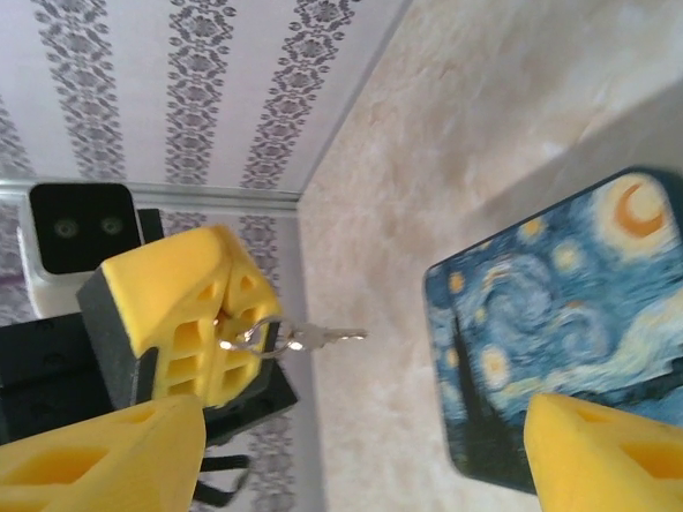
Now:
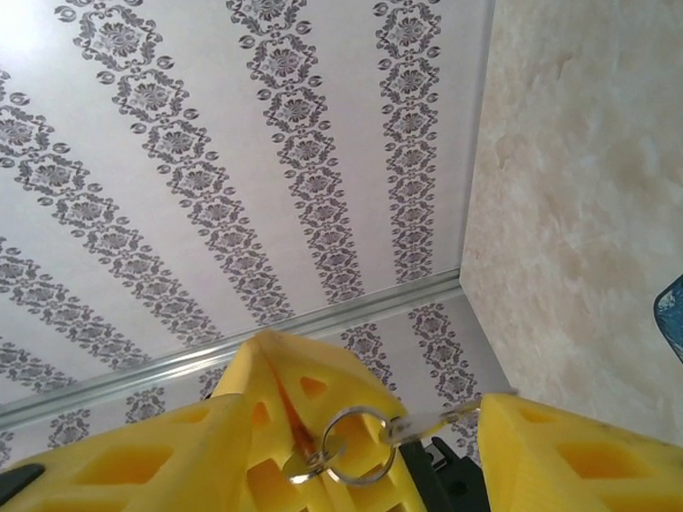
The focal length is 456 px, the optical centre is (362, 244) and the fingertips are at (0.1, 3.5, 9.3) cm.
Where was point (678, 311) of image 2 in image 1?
[437, 279]
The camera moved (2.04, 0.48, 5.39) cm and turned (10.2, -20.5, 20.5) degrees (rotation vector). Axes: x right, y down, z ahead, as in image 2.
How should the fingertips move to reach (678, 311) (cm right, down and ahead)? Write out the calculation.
Match in image 1: (437, 279)
Lens distortion: small, but the shift is too small to rely on once the turn is undone
Depth by eye ~ 19.6 cm
Right of the camera ~ 13.8 cm
Down from the camera ~ 2.9 cm
From the fingertips = (right, down, depth) - fingertips = (13.8, 2.9, 19.6) - (0.1, 3.5, 9.3) = (13.7, -0.6, 10.3) cm
Between the fingers? no
